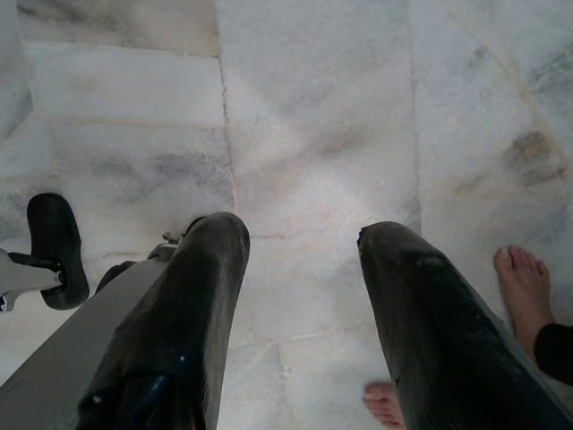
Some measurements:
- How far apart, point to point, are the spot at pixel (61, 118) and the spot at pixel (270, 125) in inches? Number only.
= 13.9
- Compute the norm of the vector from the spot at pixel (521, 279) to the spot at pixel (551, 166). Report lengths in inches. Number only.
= 8.6
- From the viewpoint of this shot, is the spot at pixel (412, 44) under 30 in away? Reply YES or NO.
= YES.
